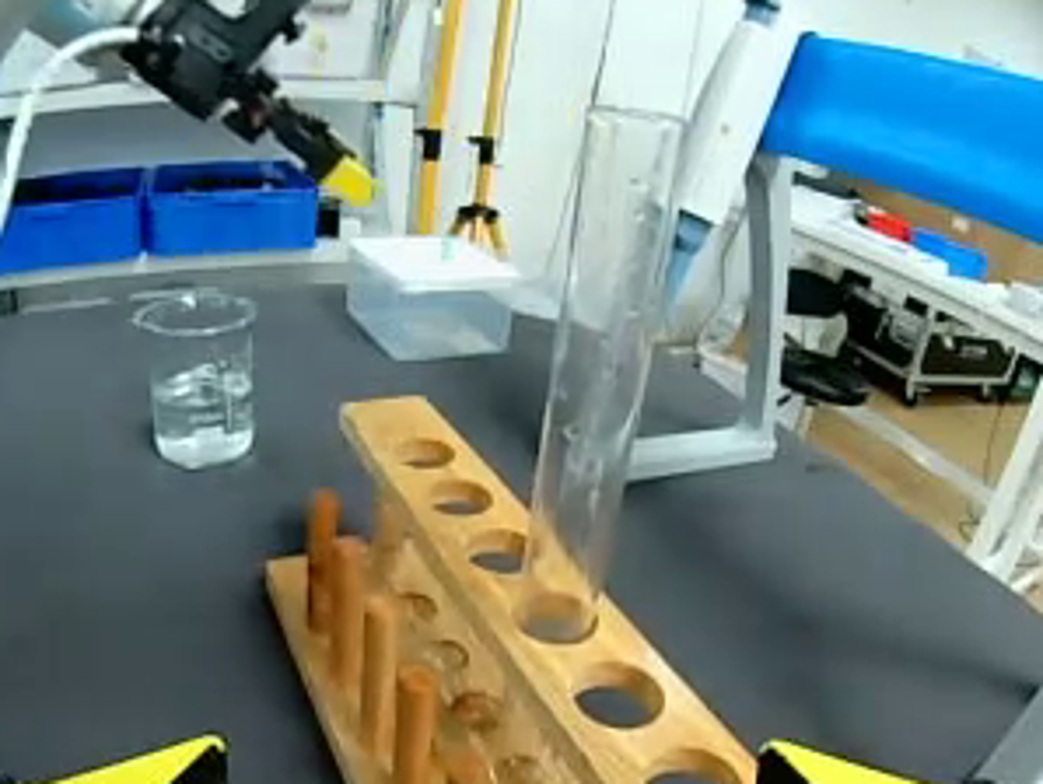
The real width of the tube @ (617, 243) is roughly 0.019 metres.
The tube @ (617, 243) lies at roughly 0.141 metres from the camera.
